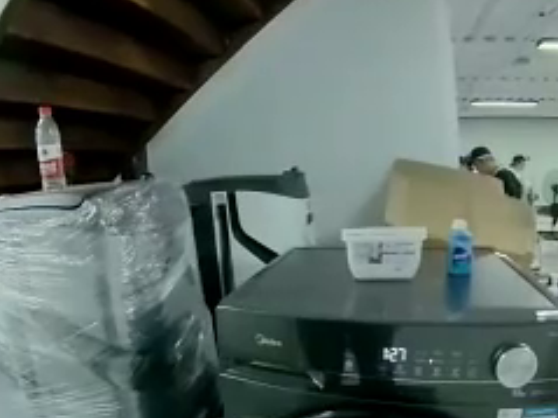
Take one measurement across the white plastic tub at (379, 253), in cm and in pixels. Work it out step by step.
Physical size ≈ 14.9 cm
Edge pixels: (346, 253), (421, 253)
Apparent size = 421 − 346 = 75 px
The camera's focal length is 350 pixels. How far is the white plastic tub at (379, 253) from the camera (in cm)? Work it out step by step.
Distance = focal length × physical size ÷ apparent size = 350 × 14.9 ÷ 75 = 69.5 cm
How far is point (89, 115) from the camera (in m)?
1.739
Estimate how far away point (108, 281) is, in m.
0.792
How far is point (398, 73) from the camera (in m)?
1.639
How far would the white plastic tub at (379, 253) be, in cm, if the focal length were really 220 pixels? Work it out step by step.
Distance = focal length × physical size ÷ apparent size = 220 × 14.9 ÷ 75 = 43.7 cm
